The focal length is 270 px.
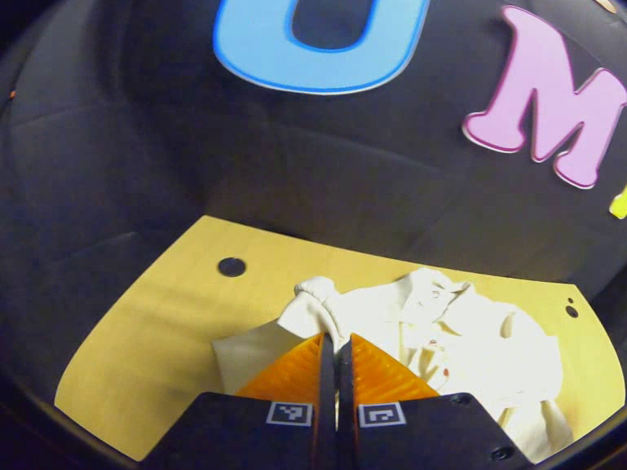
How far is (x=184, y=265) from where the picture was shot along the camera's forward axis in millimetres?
448

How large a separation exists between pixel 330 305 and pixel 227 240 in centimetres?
42.3

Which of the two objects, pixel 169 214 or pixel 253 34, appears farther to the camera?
pixel 169 214

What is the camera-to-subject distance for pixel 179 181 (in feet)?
1.572

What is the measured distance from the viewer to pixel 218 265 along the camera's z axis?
461 millimetres

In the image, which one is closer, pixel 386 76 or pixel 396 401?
pixel 396 401

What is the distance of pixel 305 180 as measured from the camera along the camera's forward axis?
430 mm

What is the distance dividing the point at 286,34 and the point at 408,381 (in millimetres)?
412

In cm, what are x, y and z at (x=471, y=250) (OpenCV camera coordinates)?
(32.9, 4.3, 47.4)

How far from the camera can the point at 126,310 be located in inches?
13.01

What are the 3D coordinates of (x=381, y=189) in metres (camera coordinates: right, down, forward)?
(0.112, -0.085, 0.412)

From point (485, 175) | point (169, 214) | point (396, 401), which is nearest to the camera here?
point (396, 401)

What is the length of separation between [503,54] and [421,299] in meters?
0.486

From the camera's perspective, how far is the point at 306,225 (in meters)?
0.514

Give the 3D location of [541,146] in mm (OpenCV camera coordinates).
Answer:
(370, -159, 278)

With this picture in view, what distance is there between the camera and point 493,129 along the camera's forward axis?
0.289 m

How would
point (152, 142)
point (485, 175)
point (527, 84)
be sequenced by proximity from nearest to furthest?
1. point (527, 84)
2. point (485, 175)
3. point (152, 142)

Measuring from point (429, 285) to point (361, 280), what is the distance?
0.452 ft

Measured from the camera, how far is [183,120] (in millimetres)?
376

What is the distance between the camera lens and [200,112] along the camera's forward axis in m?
0.362

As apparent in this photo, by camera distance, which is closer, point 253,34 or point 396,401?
point 396,401

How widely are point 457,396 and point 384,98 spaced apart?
1.210ft

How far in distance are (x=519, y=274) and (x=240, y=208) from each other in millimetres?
680
